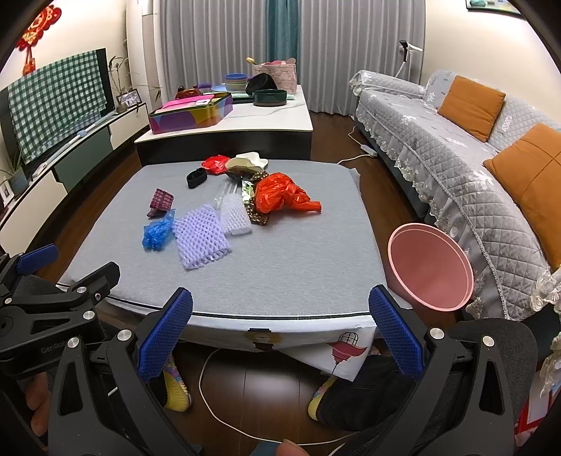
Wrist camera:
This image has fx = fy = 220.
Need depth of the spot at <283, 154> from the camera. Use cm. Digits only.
59.9
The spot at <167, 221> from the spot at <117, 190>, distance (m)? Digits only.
1.130
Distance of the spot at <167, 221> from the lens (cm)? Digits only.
38.9
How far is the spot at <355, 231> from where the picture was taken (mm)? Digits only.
411
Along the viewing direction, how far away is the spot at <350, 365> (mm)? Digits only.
291
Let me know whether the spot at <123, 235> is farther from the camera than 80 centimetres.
No.
